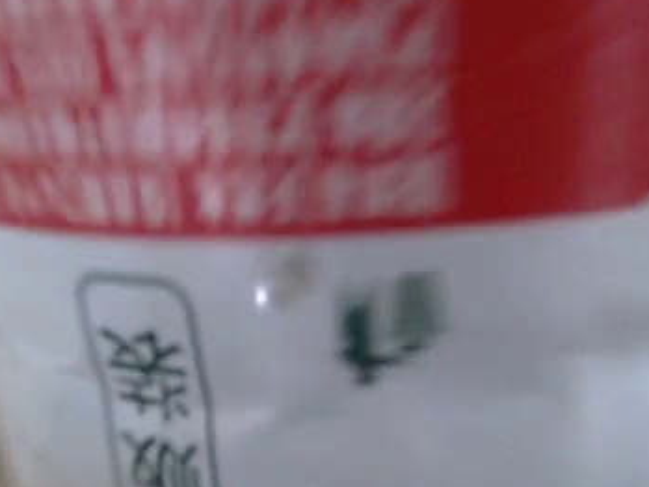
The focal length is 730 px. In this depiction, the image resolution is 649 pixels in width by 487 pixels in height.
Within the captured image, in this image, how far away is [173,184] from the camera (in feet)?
0.187

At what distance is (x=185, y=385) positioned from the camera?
0.056 m

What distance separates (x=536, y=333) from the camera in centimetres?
5.7

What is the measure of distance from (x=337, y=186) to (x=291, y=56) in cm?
1.0

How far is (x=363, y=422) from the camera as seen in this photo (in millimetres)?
53

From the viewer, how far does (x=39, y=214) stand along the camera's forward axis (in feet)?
0.206

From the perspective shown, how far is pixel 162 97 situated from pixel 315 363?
24mm

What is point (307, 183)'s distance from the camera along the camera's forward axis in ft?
0.184

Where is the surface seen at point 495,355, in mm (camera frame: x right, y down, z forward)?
(13, 9, 56)

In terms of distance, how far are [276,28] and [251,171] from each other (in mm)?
11

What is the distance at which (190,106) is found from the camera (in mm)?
57

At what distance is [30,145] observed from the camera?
62mm

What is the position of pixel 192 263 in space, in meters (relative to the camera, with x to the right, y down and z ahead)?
(-0.010, 0.002, 0.056)

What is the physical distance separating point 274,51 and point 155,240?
1.7cm

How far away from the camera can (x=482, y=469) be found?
0.174 ft

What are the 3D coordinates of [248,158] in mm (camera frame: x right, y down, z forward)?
(-6, -6, 56)

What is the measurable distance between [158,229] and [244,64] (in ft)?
0.047
